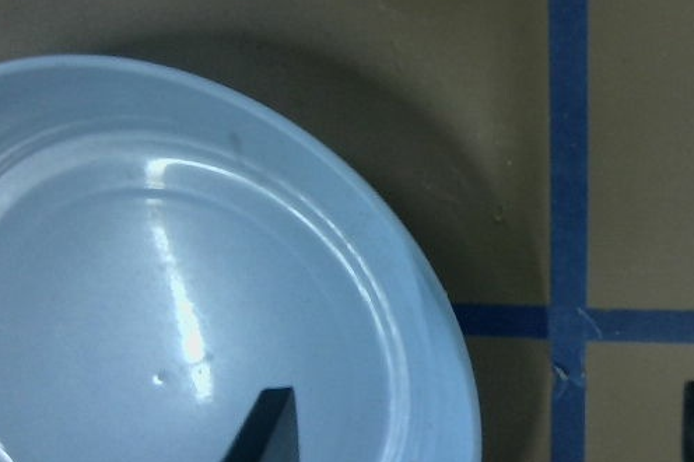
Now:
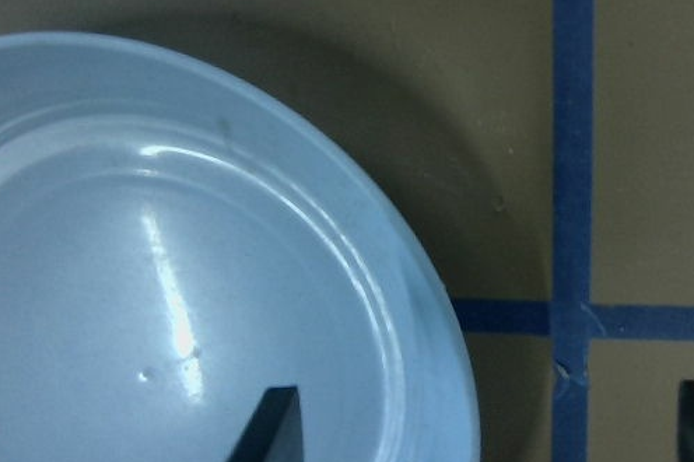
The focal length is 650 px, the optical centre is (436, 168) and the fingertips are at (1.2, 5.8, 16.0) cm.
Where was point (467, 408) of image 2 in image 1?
[469, 409]
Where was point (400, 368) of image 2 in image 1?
[405, 371]
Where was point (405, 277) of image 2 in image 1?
[408, 284]
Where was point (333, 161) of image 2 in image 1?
[338, 174]
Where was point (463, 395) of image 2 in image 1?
[465, 396]
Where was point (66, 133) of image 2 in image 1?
[82, 149]
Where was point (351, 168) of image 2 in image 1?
[356, 181]
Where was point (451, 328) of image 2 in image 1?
[453, 332]
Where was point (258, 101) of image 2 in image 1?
[264, 117]
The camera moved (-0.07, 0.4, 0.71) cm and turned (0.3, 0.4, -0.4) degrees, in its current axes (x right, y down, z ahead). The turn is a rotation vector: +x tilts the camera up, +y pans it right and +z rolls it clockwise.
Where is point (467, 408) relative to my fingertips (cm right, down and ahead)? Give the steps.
Same point in image 1: (469, 409)
Lens distortion: small
Corrected for the turn = (469, 409) rotated by (-0.3, -0.4, 0.4) degrees = (463, 413)
Disparity in y = 413 - 408 = 5 px, too small to triangulate
Depth ≈ 16.3 cm
Right of the camera = (x - centre x) · depth / focal length = (467 - 436) · 16.3 / 650 = 0.8 cm
Down from the camera = (y - centre y) · depth / focal length = (408 - 168) · 16.3 / 650 = 6.0 cm
Offset = (right, down, depth) - fingertips = (0.8, 6.0, 16.3) - (1.2, 5.8, 16.0) = (-0.4, 0.2, 0.3) cm
Between the fingers? yes
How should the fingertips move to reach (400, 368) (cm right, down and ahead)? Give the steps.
Same point in image 1: (405, 371)
Lens distortion: small
Corrected for the turn = (405, 371) rotated by (-0.3, -0.4, 0.4) degrees = (399, 375)
Disparity in y = 375 - 368 = 7 px, too small to triangulate
Depth ≈ 17.4 cm
Right of the camera = (x - centre x) · depth / focal length = (400 - 436) · 17.4 / 650 = -1.0 cm
Down from the camera = (y - centre y) · depth / focal length = (368 - 168) · 17.4 / 650 = 5.4 cm
Offset = (right, down, depth) - fingertips = (-1.0, 5.4, 17.4) - (1.2, 5.8, 16.0) = (-2.2, -0.4, 1.4) cm
Between the fingers? maybe
